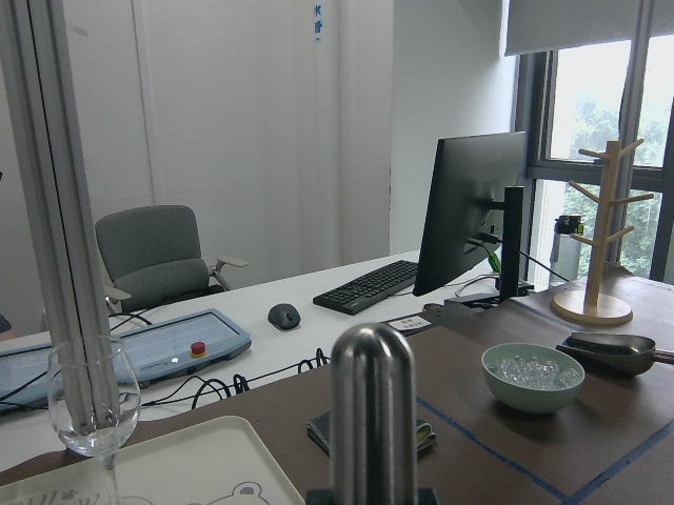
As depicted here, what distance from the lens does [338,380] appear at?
0.366ft

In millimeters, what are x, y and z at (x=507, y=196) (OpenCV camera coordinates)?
(380, -133, 1100)

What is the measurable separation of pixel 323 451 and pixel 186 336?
1.965 feet

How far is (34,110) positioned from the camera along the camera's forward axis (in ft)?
1.581

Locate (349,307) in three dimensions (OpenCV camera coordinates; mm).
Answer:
(30, 135, 1262)

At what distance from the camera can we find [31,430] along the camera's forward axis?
813 millimetres

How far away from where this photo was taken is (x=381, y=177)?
241.6cm

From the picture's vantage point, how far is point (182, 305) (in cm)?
134.8

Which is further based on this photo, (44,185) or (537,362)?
(537,362)

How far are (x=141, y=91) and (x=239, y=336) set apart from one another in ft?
5.847

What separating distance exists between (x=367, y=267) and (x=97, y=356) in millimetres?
1236

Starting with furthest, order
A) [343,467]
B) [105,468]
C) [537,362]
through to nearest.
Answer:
[537,362], [105,468], [343,467]

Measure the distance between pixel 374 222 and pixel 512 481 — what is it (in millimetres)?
2015

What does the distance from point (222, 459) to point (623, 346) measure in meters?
0.615

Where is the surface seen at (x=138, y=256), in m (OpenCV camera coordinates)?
(-0.845, 0.003, 2.082)

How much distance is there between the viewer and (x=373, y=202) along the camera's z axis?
2.496 meters

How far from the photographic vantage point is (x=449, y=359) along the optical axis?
0.811 m

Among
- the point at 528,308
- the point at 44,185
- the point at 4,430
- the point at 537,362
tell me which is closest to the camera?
the point at 44,185

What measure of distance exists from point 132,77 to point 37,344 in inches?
66.87

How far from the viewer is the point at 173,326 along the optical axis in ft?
3.750

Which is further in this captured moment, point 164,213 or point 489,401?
point 164,213

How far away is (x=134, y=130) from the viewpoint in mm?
2404

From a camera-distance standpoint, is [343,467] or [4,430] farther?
[4,430]
